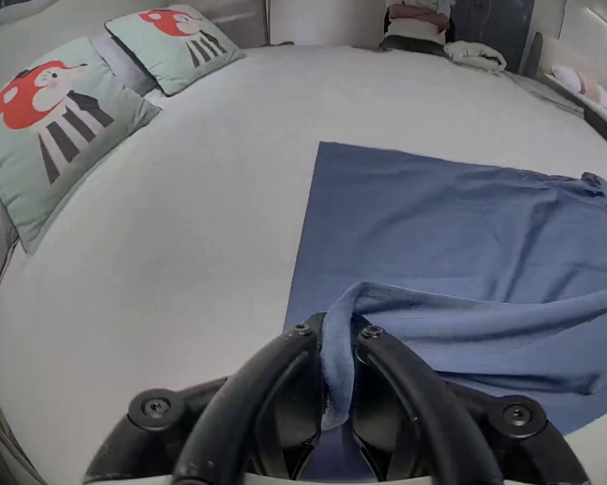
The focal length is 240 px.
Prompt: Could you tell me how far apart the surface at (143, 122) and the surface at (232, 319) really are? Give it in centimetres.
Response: about 49.5 cm

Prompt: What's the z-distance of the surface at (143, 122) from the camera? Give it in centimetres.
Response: about 41.2 cm

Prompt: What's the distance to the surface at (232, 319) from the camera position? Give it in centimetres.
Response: about 17.0 cm

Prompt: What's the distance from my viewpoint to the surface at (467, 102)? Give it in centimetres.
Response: about 36.6 cm

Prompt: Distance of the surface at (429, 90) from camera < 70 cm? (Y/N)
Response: Y

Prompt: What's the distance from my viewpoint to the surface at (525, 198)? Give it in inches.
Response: about 7.4 in

